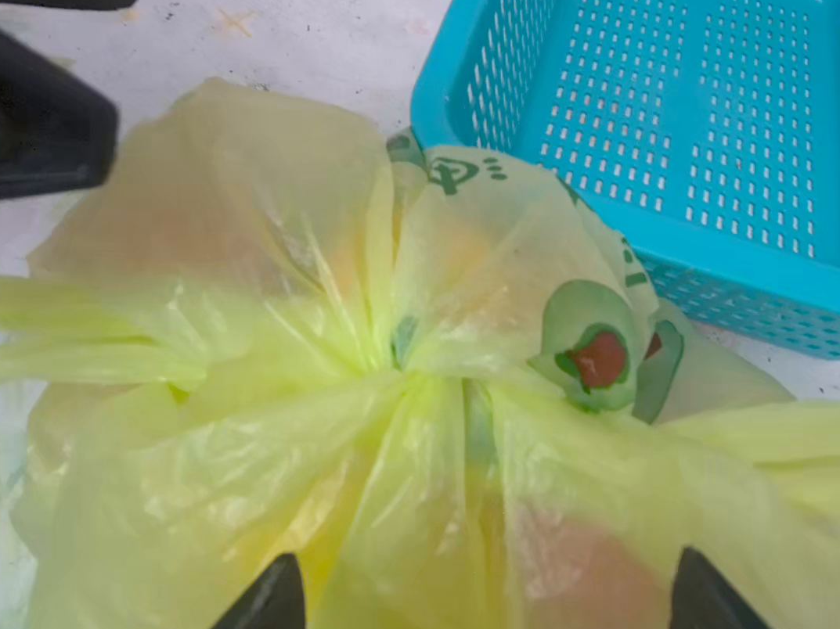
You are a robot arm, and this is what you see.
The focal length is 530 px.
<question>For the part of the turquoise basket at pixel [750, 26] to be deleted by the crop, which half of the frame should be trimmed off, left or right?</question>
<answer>right</answer>
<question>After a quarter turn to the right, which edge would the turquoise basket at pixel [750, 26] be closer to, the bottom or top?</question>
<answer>bottom</answer>
